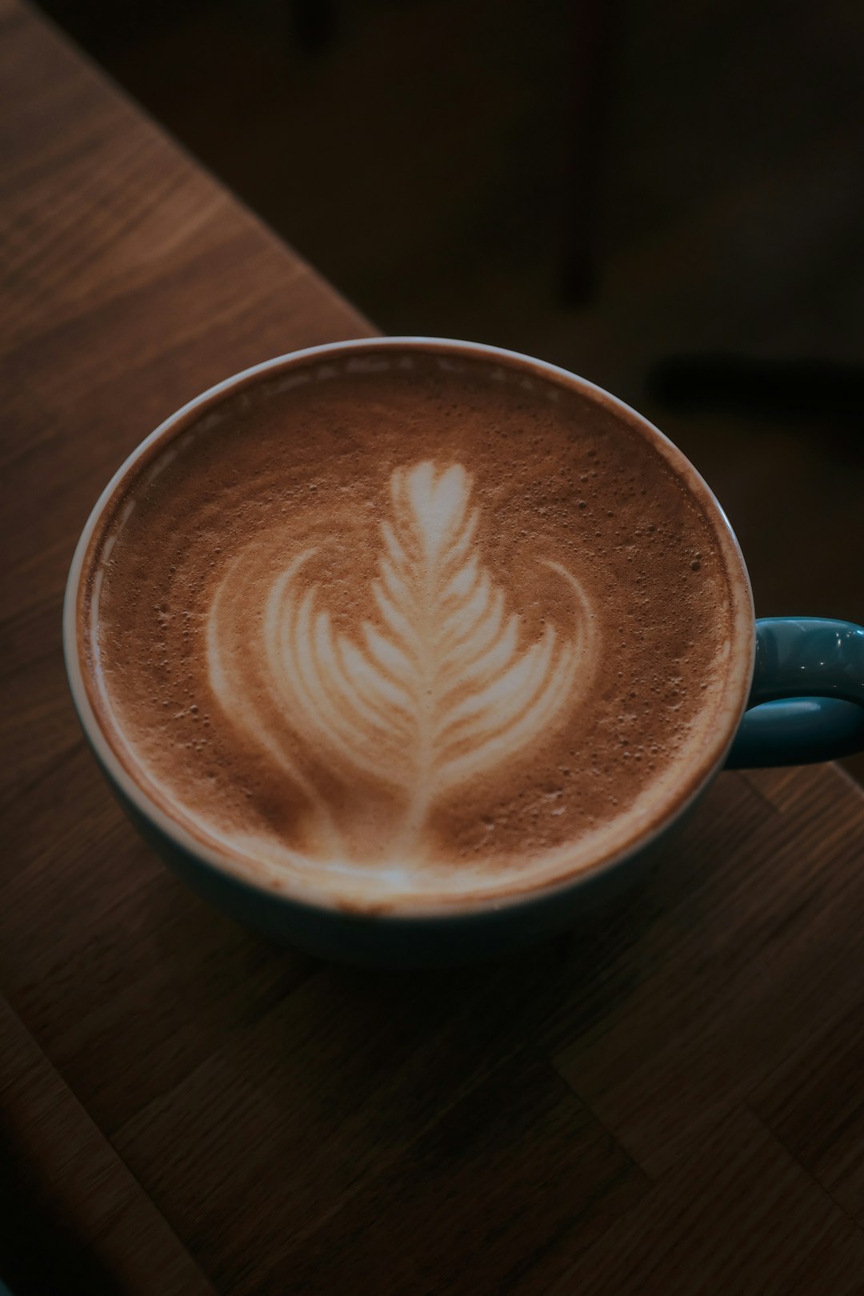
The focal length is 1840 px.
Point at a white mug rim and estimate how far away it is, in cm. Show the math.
Location: (435, 901)
Opposite edges: (68, 658), (751, 621)
Span in pixels = √((751 - 68)² + (658 - 621)²) = 684 px
True span ≈ 10.4 cm
Distance = focal length · true span / span in pixels = 1840 · 10.4 / 684 = 28.0 cm
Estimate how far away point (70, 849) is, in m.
0.316
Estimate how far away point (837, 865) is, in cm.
32.0
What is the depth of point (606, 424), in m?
0.307
